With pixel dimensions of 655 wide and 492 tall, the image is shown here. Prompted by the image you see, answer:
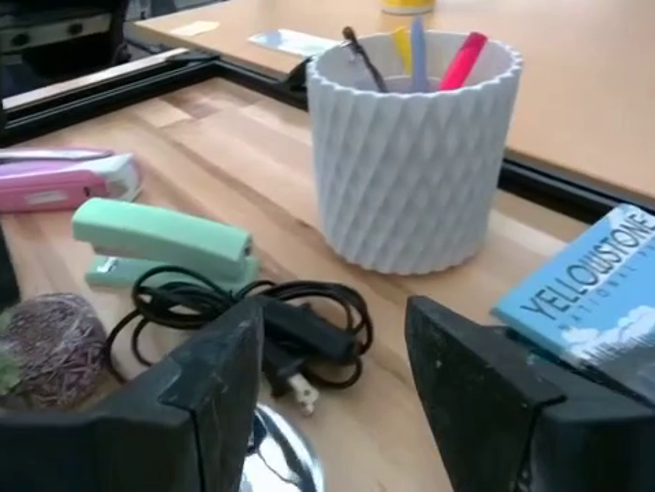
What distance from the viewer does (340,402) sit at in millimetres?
223

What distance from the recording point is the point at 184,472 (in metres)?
0.053

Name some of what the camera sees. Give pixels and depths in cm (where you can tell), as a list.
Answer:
- white pen cup [415, 151]: 22.7 cm
- blue book [605, 279]: 24.1 cm
- coiled black cord [314, 332]
- mint-green stapler [163, 245]: 26.4 cm

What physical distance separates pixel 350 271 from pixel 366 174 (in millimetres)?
77

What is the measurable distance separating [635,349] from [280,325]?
160 mm

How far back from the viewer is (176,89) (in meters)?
0.587

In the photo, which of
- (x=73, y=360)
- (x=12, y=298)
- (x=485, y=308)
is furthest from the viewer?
(x=485, y=308)

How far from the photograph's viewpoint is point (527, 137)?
17.34 inches

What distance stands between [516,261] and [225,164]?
0.265 m

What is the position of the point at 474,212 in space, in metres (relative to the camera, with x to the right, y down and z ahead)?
(0.086, -0.020, 0.269)

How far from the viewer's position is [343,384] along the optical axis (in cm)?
22.3

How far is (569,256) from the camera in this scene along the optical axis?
0.254 meters

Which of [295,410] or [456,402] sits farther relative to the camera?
[295,410]

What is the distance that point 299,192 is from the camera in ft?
1.233

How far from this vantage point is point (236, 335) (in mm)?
81

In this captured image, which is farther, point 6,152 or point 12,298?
point 6,152

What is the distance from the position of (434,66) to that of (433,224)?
0.106 metres

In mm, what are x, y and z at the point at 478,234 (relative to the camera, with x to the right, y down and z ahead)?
(94, -7, 286)
